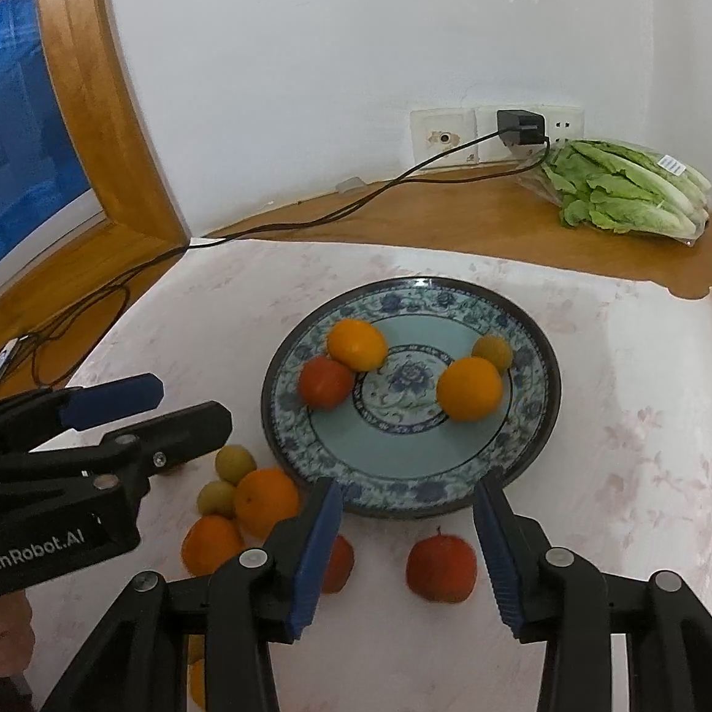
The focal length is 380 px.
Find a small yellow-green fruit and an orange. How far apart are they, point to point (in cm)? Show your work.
Small yellow-green fruit: at (232, 463), depth ≈ 19.0 cm
Orange: at (468, 388), depth ≈ 19.1 cm
Gap in the image plane ≈ 13.4 cm
Depth gap = 19.1 − 19.0 = 0.1 cm
Distance = √(gap in the image plane² + depth gap²) = √(13.4² + 0.1²) = 13.4 cm
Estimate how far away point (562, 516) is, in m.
0.17
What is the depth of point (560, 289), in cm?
27.5
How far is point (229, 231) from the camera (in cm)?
42.8
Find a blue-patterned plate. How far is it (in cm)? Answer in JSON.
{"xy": [396, 454], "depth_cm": 20.1}
